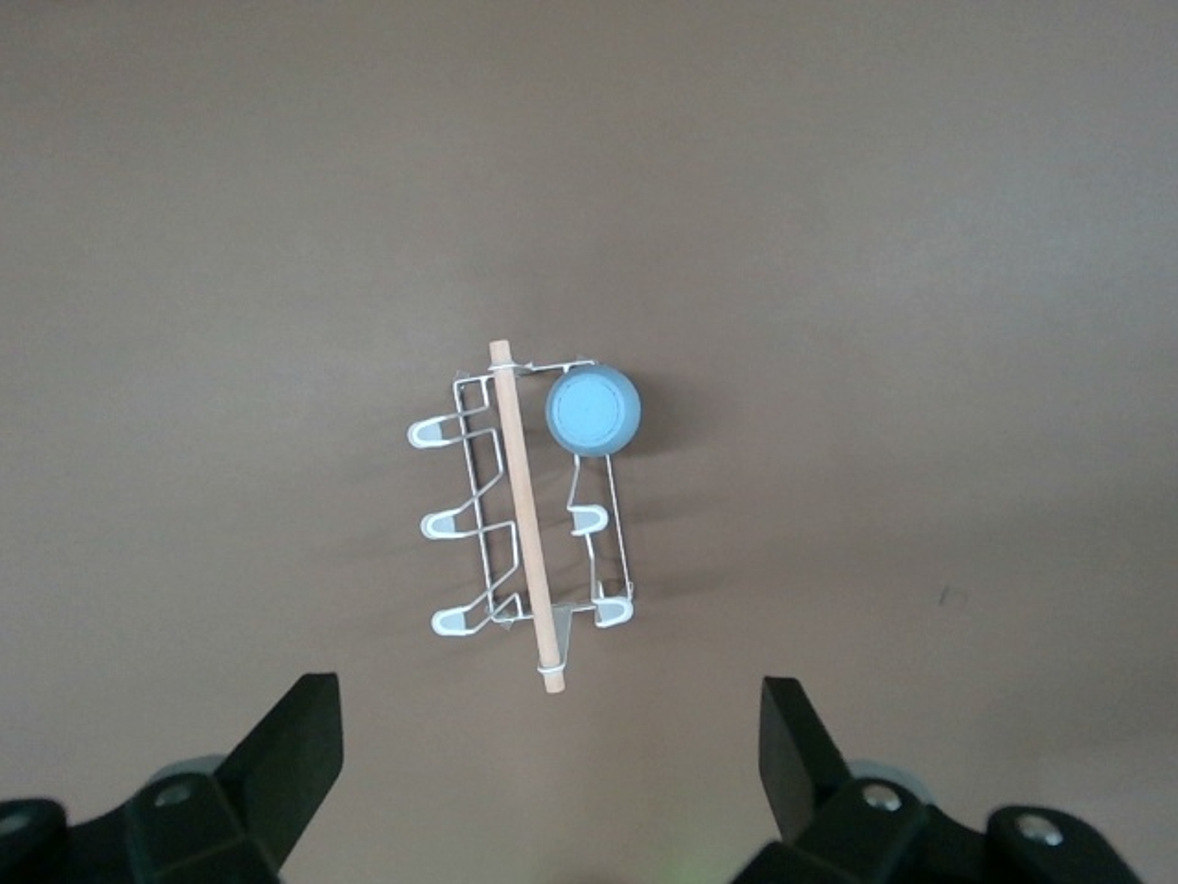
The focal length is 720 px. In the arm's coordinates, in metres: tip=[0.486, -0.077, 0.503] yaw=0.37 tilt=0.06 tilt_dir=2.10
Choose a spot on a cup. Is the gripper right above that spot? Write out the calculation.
Cup: pixel (593, 407)
Where the gripper would land: (586, 521)
Offset right in the image ≈ 0.007 m
Offset up in the image ≈ 0.081 m
Image right, in the arm's axes = (cos(yaw), sin(yaw)) = (cos(0.37), sin(0.37)) = (0.932, 0.362)
Image up, in the arm's axes = (-sin(yaw), cos(yaw)) = (-0.362, 0.932)
Move = offset right * image right + offset up * image up = 0.007 * (0.932, 0.362) + 0.081 * (-0.362, 0.932) = (-0.023, 0.078) m
Goal = tip + move = (0.486, -0.077) + (-0.023, 0.078) = (0.463, 0.001) m
Distance to move = sqrt((-0.023)^2 + 0.078^2) = 0.081 m
Lined up (within 0.02 m)? 0.081 >= 0.02, so no
